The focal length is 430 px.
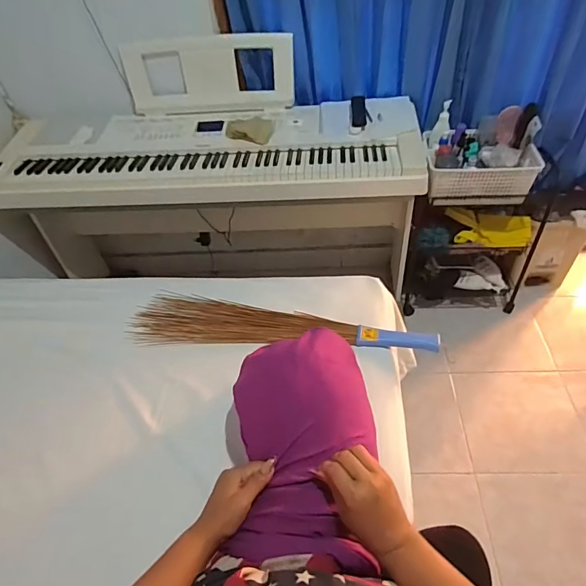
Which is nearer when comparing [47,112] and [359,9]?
[359,9]

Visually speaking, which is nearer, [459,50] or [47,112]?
[459,50]

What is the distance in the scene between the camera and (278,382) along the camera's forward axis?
610mm

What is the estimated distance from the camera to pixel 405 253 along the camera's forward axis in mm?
1625

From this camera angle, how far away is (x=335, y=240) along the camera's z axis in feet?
6.388

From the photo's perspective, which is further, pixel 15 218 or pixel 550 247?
pixel 550 247

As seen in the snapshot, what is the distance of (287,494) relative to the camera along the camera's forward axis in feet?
1.631

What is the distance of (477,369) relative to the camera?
5.263 ft

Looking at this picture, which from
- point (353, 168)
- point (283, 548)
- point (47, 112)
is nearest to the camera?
point (283, 548)

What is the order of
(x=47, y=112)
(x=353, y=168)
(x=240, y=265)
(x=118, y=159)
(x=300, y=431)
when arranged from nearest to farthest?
(x=300, y=431) < (x=353, y=168) < (x=118, y=159) < (x=47, y=112) < (x=240, y=265)

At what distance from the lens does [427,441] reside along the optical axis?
139.6 centimetres

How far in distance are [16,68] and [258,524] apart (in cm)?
174.9

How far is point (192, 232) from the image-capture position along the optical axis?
1867 millimetres

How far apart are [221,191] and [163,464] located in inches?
34.89

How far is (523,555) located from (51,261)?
192.7cm

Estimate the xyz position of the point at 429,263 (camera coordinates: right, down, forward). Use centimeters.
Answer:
(56.2, -10.7, 174.0)

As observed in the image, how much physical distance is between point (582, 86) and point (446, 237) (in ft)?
2.048

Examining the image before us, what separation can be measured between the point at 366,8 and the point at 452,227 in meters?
0.762

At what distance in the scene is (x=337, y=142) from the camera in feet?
4.603

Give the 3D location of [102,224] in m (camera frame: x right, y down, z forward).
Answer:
(-0.753, -0.258, 1.756)

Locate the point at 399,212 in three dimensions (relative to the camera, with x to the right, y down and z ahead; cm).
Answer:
(40.4, -29.2, 162.7)

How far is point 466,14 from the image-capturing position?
133.0 centimetres

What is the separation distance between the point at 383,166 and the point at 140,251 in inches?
46.74
